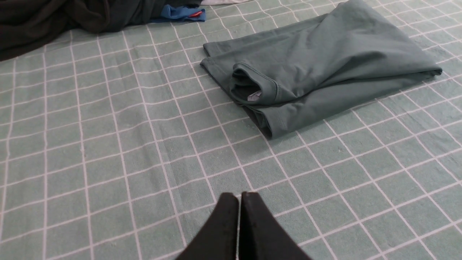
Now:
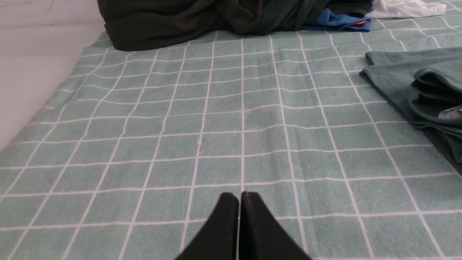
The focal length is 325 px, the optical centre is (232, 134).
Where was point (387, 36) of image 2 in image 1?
[218, 24]
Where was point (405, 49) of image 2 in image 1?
[231, 36]
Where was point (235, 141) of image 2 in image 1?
[112, 142]
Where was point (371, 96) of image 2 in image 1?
[210, 84]
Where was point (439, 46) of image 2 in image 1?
[254, 31]
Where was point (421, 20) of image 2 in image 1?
[242, 5]
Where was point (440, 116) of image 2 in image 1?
[249, 99]
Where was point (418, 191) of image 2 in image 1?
[240, 152]
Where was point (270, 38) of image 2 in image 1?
[123, 35]
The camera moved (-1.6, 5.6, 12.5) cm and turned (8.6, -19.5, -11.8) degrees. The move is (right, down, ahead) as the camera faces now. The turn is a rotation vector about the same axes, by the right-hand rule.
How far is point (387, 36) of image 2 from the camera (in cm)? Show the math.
Same point in image 1: (218, 24)
Lens distortion: small
Without the rotation = (218, 24) rotated by (-8.6, 19.5, 11.8) degrees = (348, 83)
Shift in y = 83 - 36 = 47 px
Pixels from centre = 83 - 134 = -51 px
Depth = (focal length * move down - pixels from centre * move ahead) / shift = (325 * 5.6 - (-51) * 12.5) / 47 = (1820 - (-637.5)) / 47 = 2457.5 / 47 = 52.3 cm
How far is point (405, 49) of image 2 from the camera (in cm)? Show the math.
Same point in image 1: (231, 36)
Lens distortion: small
Without the rotation = (231, 36) rotated by (-8.6, 19.5, 11.8) degrees = (360, 96)
Shift in y = 96 - 49 = 47 px
Pixels from centre = 96 - 134 = -38 px
Depth = (focal length * move down - pixels from centre * move ahead) / shift = (325 * 5.6 - (-38) * 12.5) / 47 = (1820 - (-475)) / 47 = 2295 / 47 = 48.8 cm
